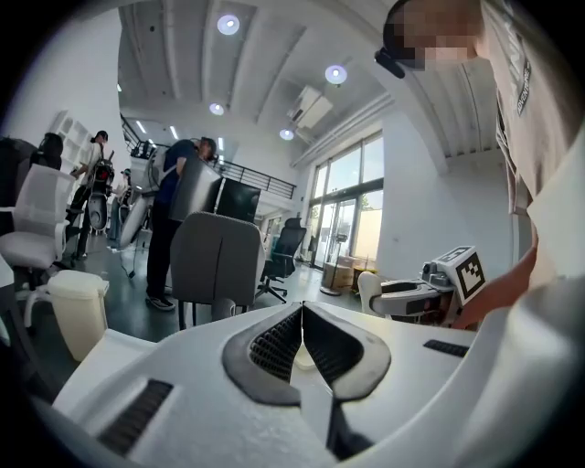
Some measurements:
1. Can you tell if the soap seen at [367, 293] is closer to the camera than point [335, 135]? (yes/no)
yes
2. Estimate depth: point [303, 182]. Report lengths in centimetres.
587.0 cm
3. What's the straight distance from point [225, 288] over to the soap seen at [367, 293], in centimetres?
57.6 cm
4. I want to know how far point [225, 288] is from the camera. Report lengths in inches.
21.6 in
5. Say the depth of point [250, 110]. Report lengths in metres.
4.516 m
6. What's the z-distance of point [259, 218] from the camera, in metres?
7.065 m
